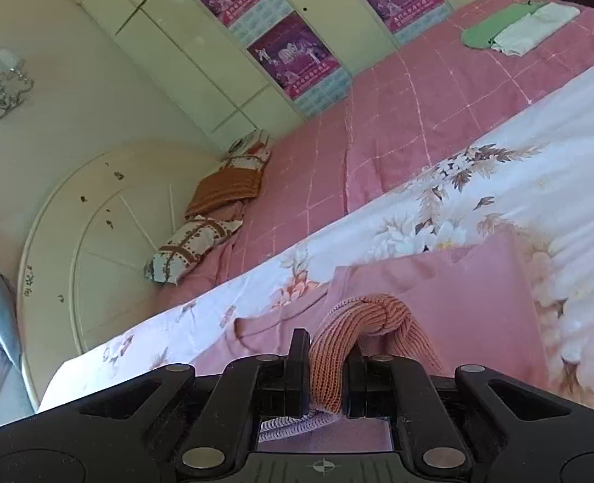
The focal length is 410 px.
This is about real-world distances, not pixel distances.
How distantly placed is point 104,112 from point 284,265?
1839 mm

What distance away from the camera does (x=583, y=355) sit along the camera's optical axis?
0.692 feet

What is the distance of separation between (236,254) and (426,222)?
1140 millimetres

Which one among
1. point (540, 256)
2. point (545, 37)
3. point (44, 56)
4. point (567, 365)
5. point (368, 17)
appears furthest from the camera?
point (368, 17)

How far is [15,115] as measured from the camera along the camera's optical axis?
1.47m

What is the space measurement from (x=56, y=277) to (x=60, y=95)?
1003 mm

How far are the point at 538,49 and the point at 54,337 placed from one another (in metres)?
1.75

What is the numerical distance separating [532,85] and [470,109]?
0.603 ft

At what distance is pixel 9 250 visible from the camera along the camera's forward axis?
1.24 metres

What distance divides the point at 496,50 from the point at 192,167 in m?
1.70

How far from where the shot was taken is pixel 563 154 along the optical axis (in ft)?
1.07

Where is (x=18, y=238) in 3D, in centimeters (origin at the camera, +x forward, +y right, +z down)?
(129.8, -105.3, -1.1)

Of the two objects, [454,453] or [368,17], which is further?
[368,17]

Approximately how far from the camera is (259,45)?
88.14 inches

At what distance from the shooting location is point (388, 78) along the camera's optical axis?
60.85 inches

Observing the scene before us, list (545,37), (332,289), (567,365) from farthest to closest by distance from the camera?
(545,37) → (332,289) → (567,365)

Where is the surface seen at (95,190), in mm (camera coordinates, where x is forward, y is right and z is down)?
(1636, -882, -219)

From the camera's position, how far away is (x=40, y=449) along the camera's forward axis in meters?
0.05

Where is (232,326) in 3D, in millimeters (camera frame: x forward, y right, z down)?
(538, -87, 112)

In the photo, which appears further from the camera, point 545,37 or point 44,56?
point 44,56

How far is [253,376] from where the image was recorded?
91 mm

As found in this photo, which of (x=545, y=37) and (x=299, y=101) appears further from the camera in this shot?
(x=299, y=101)

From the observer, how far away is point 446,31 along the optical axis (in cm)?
148.5
